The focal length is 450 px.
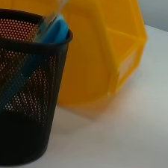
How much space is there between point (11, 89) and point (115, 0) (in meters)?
0.26

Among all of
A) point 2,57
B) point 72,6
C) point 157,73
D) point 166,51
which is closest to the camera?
point 2,57

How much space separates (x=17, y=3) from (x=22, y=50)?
14.6cm

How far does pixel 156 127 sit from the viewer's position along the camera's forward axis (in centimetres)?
48.1

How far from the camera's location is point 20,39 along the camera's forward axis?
40.0 centimetres

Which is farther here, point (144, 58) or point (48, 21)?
point (144, 58)

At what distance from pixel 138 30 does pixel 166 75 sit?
0.11 metres

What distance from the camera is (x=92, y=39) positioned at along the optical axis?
43.8cm

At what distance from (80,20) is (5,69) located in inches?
5.12

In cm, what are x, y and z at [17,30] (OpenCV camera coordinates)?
(-5.8, -4.6, 39.5)

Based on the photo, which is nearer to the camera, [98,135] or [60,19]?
[60,19]

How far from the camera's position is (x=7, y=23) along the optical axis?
38.9 cm

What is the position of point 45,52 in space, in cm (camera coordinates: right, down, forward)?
(-2.8, -2.3, 32.8)

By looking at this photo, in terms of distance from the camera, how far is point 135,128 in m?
0.47

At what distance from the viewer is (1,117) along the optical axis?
0.34 metres

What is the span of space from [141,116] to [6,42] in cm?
22.4

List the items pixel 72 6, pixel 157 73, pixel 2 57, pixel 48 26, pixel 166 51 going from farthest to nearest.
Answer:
pixel 166 51, pixel 157 73, pixel 72 6, pixel 48 26, pixel 2 57

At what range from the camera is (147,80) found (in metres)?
0.60

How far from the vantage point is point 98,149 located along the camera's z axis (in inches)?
16.34

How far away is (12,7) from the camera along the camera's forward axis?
0.46 meters

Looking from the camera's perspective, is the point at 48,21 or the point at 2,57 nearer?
the point at 2,57

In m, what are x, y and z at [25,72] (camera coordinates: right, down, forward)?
(-0.043, -0.008, 0.331)

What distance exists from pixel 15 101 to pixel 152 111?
0.22 m
